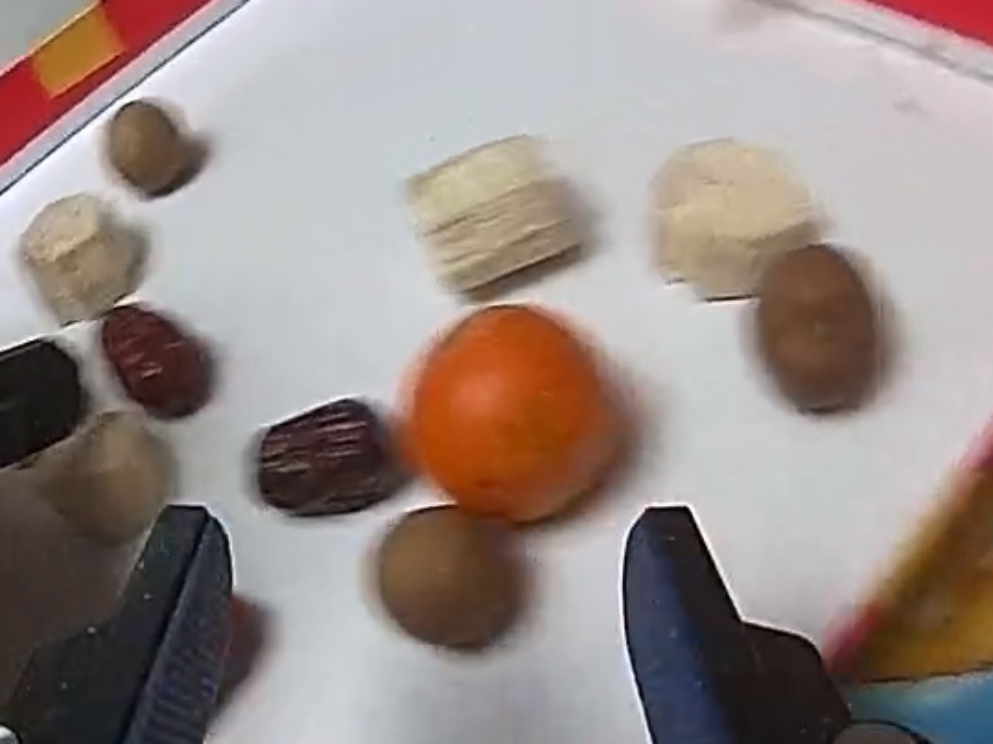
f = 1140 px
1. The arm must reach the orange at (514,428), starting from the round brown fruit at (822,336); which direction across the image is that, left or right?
Left.
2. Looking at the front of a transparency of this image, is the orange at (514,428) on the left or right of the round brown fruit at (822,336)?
Left.
